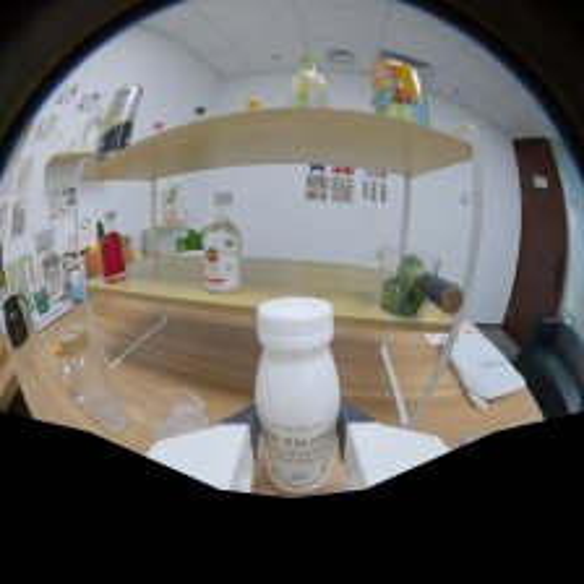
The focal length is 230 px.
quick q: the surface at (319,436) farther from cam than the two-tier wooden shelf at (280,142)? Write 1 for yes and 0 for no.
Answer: 0
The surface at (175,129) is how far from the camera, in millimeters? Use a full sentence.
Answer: In this image, the depth of the surface at (175,129) is roughly 145mm.
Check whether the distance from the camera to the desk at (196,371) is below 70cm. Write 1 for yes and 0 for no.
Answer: 1
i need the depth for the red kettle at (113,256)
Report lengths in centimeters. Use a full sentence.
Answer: Relative to the camera, the red kettle at (113,256) sits at a depth of 23.1cm.
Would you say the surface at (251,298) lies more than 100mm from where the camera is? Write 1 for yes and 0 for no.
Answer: 1
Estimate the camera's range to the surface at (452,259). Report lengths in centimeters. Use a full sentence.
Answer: From where the picture was taken, the surface at (452,259) is about 181.3cm away.
